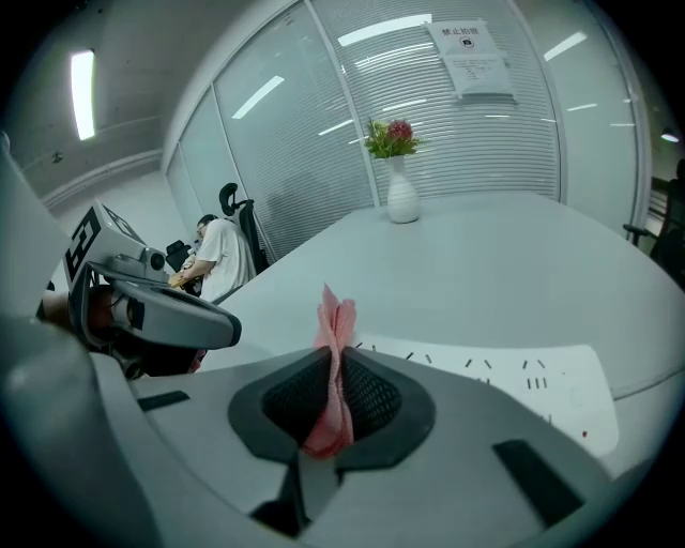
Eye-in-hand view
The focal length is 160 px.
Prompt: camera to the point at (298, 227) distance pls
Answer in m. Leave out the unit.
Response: 1.320

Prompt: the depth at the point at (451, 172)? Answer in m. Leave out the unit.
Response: 0.666

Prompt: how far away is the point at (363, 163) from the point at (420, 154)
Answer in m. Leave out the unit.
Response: 0.325

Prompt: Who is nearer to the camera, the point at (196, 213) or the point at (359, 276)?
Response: point at (359, 276)

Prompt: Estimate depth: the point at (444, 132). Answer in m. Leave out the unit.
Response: 0.578

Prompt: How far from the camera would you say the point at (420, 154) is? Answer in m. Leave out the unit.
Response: 0.690

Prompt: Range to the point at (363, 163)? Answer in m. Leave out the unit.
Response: 0.854

